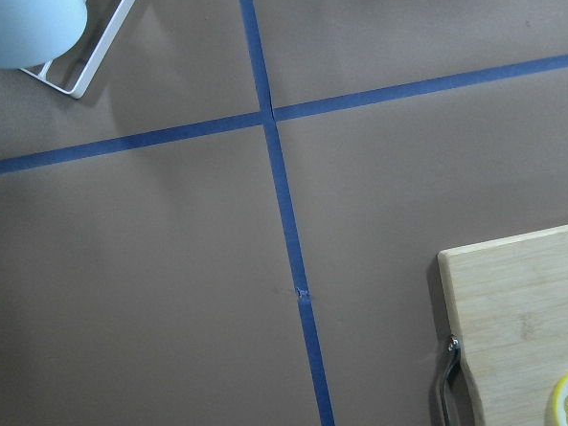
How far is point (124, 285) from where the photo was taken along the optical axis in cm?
32.5

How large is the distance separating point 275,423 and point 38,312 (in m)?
0.19

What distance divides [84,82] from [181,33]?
78 mm

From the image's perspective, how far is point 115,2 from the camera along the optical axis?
32.5 cm

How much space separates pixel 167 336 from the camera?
326 mm

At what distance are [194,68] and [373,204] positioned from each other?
0.17 metres

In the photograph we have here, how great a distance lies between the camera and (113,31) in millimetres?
322

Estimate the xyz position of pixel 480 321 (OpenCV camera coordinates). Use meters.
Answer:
(0.141, 0.078, 0.319)

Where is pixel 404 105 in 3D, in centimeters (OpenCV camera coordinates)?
(9.0, -8.0, 33.3)

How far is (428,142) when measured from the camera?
13.12 inches

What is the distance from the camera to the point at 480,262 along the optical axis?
320 mm

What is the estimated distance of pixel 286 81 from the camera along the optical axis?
1.082ft

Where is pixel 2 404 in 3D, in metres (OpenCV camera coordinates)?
(-0.205, 0.139, 0.321)

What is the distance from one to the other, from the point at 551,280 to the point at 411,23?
214mm

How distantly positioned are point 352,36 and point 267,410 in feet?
0.93

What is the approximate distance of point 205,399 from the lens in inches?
12.85

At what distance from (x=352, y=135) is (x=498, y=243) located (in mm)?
132

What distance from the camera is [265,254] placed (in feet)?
1.08
